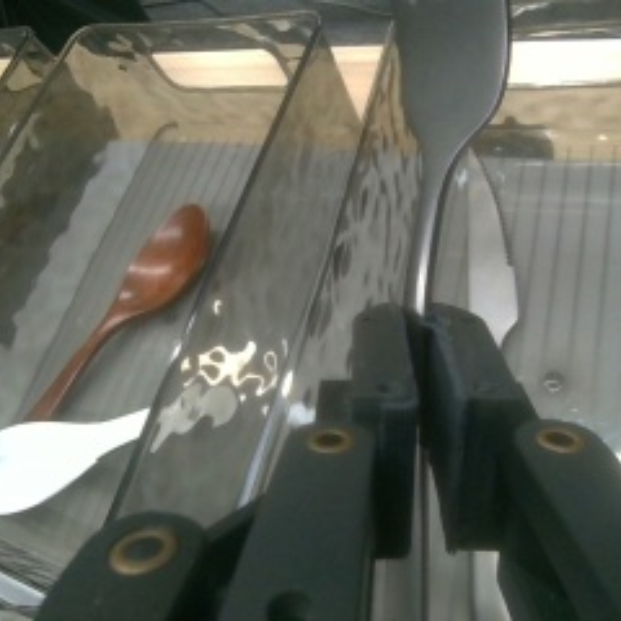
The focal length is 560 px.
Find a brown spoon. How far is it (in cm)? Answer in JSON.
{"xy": [169, 262], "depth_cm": 28.5}
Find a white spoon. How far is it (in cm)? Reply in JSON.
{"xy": [34, 456], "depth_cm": 26.8}
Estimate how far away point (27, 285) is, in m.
0.307
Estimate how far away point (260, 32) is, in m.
0.264
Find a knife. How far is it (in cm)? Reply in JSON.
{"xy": [492, 278], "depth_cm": 25.0}
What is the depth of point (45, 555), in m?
0.265
